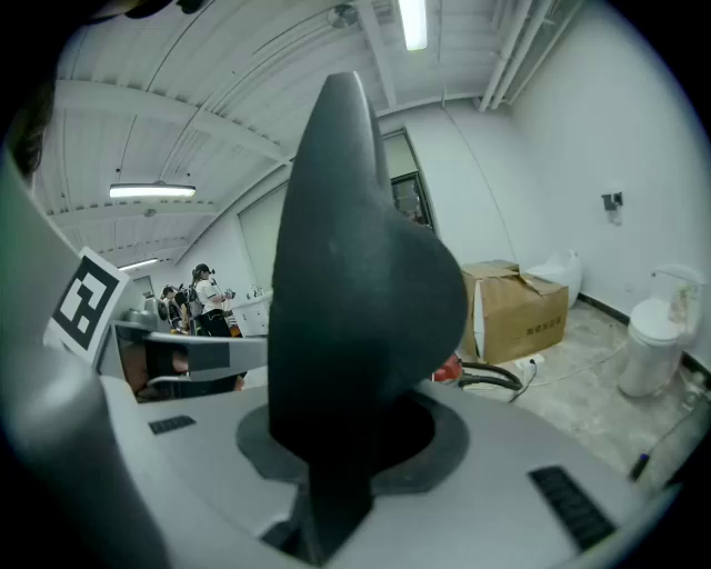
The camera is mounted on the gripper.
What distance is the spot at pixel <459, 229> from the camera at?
Close to 69.2 inches.

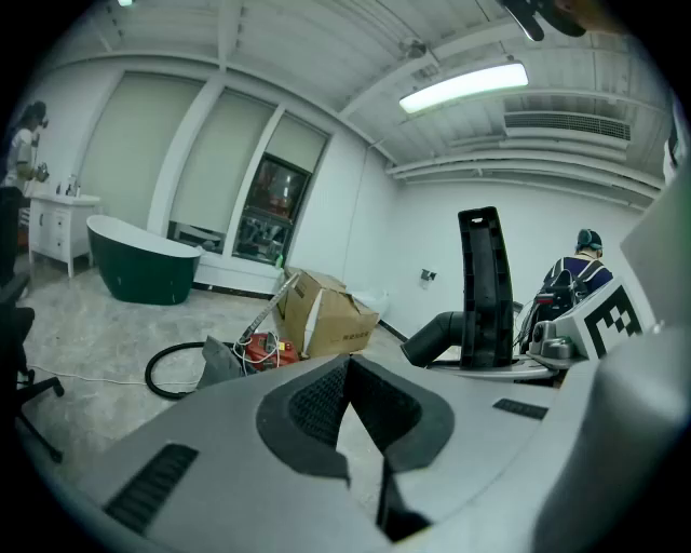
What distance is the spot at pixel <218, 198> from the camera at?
Close to 60.1 inches.

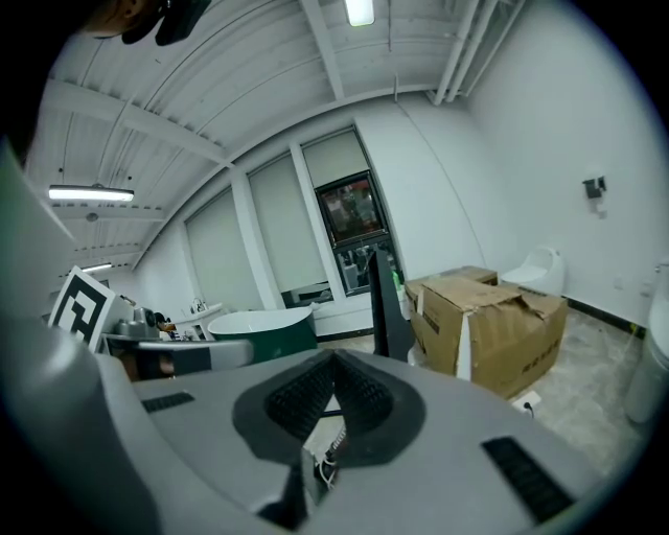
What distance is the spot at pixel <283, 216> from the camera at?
Close to 74.8 inches.

